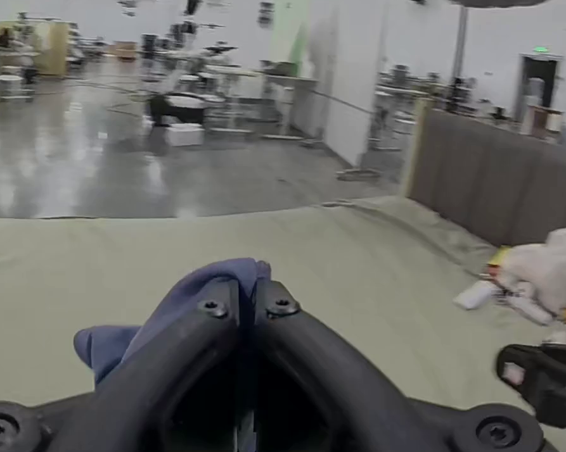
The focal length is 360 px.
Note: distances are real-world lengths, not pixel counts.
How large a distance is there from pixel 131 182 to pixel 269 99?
121.86 inches

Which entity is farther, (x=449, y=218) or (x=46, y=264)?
(x=449, y=218)

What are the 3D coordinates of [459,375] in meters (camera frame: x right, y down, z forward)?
(0.318, 0.290, 0.588)

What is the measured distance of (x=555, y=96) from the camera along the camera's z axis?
5696 mm

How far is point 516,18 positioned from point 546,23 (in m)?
0.81

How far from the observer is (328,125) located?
3598mm

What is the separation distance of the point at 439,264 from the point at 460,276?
2.72 inches

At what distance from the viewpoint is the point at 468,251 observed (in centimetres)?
97.9

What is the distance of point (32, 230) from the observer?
2.616ft

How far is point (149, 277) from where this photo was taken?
75.5 cm

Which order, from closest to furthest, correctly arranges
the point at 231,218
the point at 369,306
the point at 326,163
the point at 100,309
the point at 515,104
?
the point at 100,309
the point at 369,306
the point at 231,218
the point at 326,163
the point at 515,104

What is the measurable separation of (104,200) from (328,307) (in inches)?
71.69

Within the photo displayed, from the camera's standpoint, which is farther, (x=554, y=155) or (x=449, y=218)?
(x=449, y=218)

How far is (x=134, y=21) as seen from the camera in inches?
225.67

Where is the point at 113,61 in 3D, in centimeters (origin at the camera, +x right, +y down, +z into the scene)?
(-325.8, -300.9, 578.9)

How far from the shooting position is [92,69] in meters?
5.72

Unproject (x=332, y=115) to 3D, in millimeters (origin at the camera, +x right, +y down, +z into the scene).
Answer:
(513, -1097, 3485)

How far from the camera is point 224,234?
0.98 m

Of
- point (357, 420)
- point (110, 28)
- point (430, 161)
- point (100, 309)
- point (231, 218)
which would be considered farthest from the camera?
point (110, 28)

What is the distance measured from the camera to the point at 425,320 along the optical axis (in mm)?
728

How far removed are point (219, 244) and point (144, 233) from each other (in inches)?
7.94

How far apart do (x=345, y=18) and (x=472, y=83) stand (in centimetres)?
629.8
